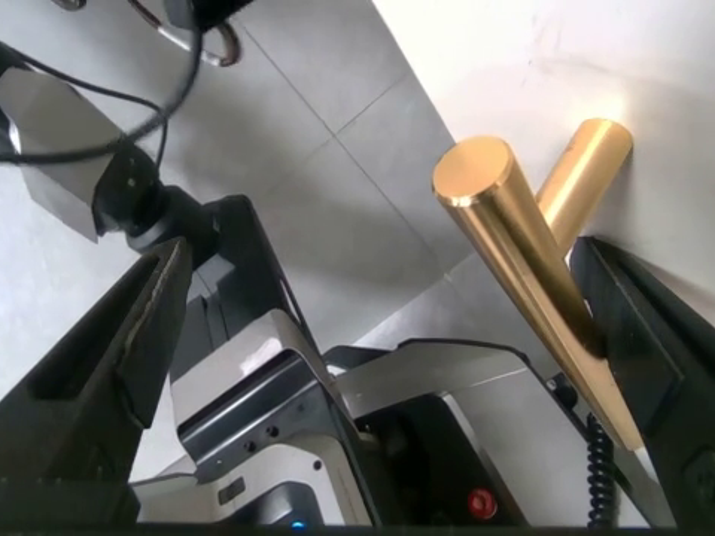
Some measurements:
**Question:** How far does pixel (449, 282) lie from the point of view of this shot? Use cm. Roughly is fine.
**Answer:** Around 90 centimetres.

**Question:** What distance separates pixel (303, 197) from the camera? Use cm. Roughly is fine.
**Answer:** It's about 71 centimetres away.

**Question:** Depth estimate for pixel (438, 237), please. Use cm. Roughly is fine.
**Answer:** I'd say 82 centimetres.

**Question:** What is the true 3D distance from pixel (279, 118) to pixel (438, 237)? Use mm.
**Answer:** They're about 335 millimetres apart.

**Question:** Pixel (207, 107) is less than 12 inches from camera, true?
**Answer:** Nope.

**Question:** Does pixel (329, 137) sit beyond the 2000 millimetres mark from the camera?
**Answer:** Nope.

